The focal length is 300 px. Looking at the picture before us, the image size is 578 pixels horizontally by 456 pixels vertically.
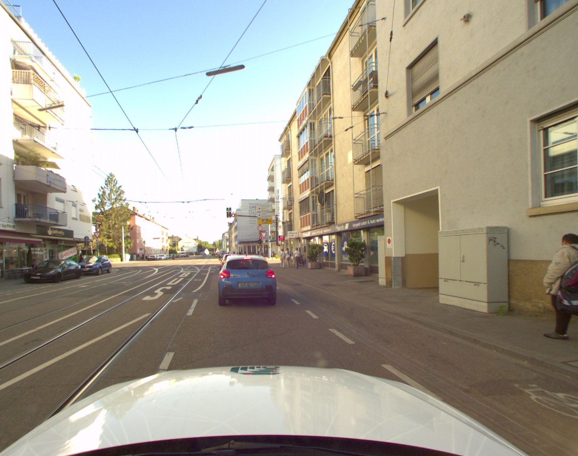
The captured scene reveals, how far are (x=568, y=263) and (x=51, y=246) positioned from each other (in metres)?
34.1

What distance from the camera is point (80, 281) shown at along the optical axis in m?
18.0

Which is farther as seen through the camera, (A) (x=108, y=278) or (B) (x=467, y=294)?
(A) (x=108, y=278)

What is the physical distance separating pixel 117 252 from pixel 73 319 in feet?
252

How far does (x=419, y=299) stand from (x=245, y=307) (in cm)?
486

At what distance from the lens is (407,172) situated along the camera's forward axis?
1064 cm

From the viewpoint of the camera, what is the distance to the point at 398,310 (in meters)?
7.42

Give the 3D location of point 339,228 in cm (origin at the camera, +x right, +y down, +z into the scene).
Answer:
(281, 8, 1844)

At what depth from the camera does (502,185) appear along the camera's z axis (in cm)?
733

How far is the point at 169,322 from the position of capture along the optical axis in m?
6.24

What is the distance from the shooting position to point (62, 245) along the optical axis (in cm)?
2550

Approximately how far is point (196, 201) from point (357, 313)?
60.0 ft

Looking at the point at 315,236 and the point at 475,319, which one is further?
the point at 315,236

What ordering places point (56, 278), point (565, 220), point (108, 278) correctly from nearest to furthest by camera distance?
1. point (565, 220)
2. point (56, 278)
3. point (108, 278)

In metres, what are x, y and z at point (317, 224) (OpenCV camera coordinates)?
(1.91, -0.16, 22.21)

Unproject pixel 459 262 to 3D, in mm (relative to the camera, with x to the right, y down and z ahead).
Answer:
(3941, 832, 7652)

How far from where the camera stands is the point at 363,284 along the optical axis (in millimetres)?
12673

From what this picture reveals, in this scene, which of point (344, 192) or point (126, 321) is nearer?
point (126, 321)

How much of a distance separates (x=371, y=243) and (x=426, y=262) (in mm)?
4505

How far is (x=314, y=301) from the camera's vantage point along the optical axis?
9.61 meters

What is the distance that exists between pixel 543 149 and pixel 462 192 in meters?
1.82

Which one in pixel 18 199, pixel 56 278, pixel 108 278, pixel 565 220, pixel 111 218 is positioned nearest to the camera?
pixel 565 220

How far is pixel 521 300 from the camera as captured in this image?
6790mm
